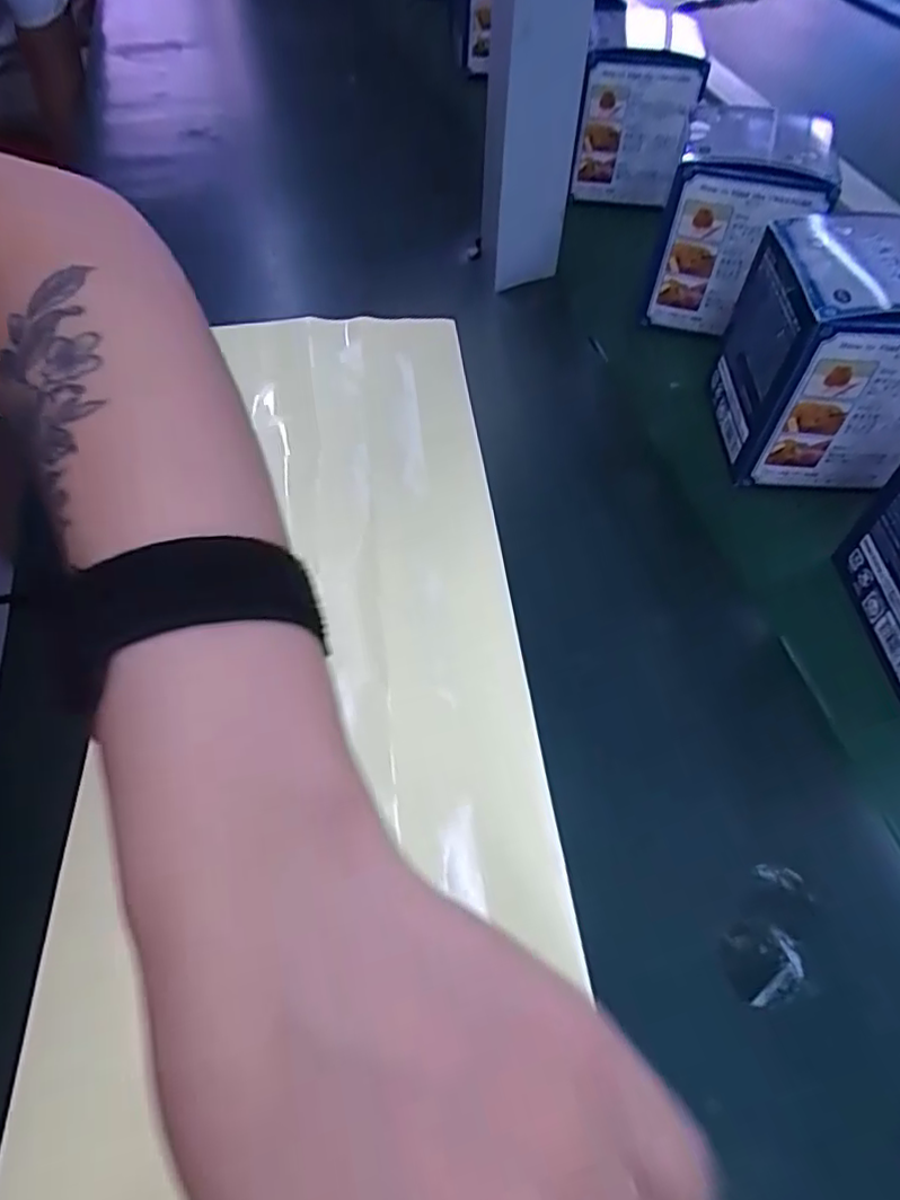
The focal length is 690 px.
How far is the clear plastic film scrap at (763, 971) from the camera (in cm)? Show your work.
Opposite edges: (761, 923), (761, 1009)
Actual size ≈ 2.7 cm
Apparent size = 1009 − 923 = 86 px
Distance from the camera = focal length × actual size / apparent size = 690 × 2.7 / 86 = 21.7 cm
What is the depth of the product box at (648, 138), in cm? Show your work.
Opposite edges: (650, 50), (628, 205)
Actual size ≈ 10.8 cm
Apparent size = √((650 − 628)² + (205 − 50)²) = 157 px
Distance from the camera = focal length × actual size / apparent size = 690 × 10.8 / 157 = 47.5 cm
